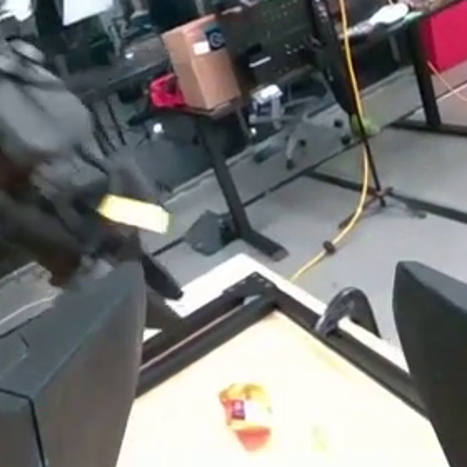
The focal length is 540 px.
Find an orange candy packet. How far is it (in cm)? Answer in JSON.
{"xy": [242, 397], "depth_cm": 56.1}
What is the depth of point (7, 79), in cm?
33.5
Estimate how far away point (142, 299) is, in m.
0.101
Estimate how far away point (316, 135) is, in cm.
392.9
